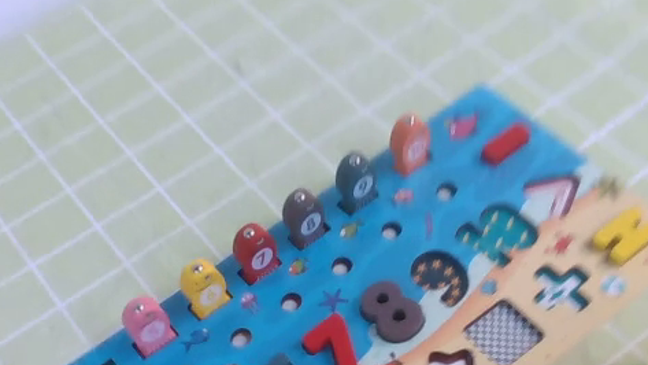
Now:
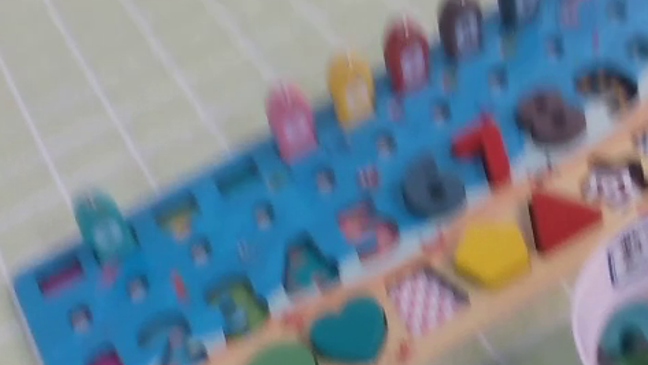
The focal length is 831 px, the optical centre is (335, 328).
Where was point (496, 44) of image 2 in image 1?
[339, 229]
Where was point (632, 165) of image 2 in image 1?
[465, 356]
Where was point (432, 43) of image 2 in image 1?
[279, 234]
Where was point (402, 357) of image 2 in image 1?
out of view
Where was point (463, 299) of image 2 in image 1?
out of view
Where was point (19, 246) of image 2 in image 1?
out of view
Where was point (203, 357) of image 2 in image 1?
out of view
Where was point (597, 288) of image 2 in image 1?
out of view
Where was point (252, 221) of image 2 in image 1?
out of view
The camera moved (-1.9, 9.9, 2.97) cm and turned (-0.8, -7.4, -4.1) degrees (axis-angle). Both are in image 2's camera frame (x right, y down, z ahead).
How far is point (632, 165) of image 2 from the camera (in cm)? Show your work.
Match in image 1: (465, 356)
Lens distortion: small
Without the rotation = (465, 356) rotated by (0.8, 7.4, 4.1) degrees = (576, 358)
Shift in y = 358 − 165 = 193 px
Pixels from centre = 358 − 328 = 30 px
Depth = (focal length × move down − pixels from centre × move ahead) ÷ shift = (831 × 9.9 − 30 × 2.97) ÷ 193 = (8226.9 − 89.1) ÷ 193 = 8137.8 ÷ 193 = 42.2 cm
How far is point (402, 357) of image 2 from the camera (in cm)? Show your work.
Match in image 1: out of view, so can't triangulate
Depth ≈ 38.5 cm
